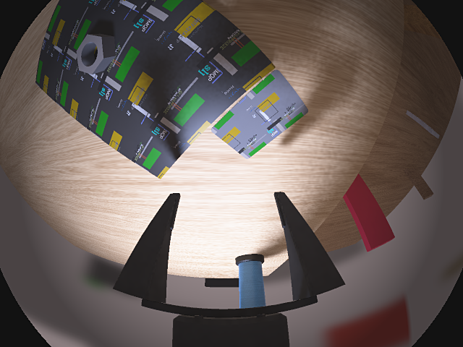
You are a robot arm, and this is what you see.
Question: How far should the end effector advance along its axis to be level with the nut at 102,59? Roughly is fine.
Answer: 1 cm.

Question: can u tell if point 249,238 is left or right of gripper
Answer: Right.

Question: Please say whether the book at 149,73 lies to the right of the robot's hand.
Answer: No.

